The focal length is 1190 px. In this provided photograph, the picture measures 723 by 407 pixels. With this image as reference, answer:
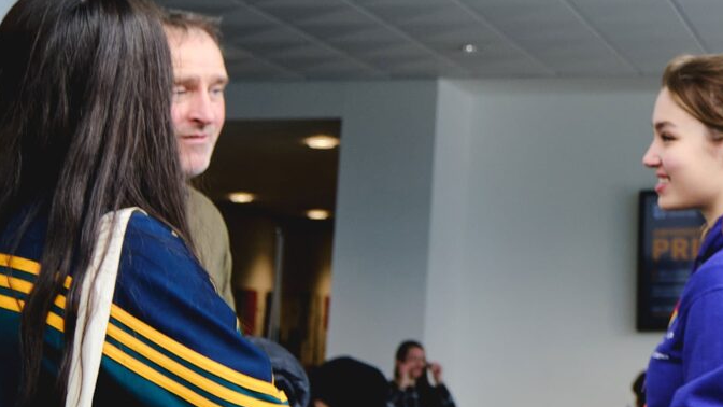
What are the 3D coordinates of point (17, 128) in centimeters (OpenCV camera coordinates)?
(-32, -7, 112)

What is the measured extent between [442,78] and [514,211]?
1.09 meters

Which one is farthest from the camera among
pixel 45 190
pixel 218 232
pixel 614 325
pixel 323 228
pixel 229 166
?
pixel 323 228

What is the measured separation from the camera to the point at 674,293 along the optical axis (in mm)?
7637

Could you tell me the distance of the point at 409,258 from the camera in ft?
25.5

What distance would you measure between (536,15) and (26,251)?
5.47 meters

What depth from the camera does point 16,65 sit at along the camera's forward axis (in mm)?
1149

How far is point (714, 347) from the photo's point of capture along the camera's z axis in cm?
142

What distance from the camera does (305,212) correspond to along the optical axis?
1346 centimetres

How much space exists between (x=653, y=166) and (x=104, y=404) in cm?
94

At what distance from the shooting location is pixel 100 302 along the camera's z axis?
102cm

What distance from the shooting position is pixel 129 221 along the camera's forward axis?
1.06 m

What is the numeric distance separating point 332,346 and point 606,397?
184 centimetres

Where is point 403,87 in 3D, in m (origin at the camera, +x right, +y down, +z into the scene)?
(0.29, -0.77, 7.97)

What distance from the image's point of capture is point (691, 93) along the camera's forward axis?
1.64 meters

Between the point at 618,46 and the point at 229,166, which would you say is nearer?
the point at 618,46

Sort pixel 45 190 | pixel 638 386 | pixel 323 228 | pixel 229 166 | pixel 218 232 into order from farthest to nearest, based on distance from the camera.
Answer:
pixel 323 228
pixel 229 166
pixel 638 386
pixel 218 232
pixel 45 190

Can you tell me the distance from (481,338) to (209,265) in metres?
6.42

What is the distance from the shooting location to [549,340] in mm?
7971

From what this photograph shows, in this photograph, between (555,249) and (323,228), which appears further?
(323,228)

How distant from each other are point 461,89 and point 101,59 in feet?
23.6

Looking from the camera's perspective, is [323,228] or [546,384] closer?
[546,384]

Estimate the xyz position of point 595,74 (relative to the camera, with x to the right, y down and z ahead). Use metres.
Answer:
(1.50, -0.82, 7.56)
